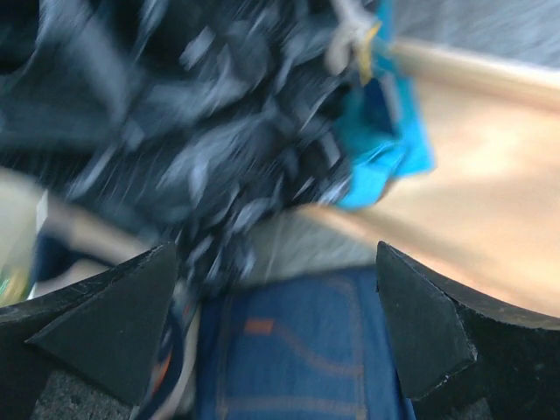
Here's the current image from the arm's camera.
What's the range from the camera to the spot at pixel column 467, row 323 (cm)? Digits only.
7.1
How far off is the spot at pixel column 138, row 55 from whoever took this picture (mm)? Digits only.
145
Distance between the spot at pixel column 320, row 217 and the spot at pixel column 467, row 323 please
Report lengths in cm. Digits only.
29.6
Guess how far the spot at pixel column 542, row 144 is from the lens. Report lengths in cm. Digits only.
36.1
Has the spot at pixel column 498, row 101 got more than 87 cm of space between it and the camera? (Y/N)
N
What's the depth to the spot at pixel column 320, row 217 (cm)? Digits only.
36.7
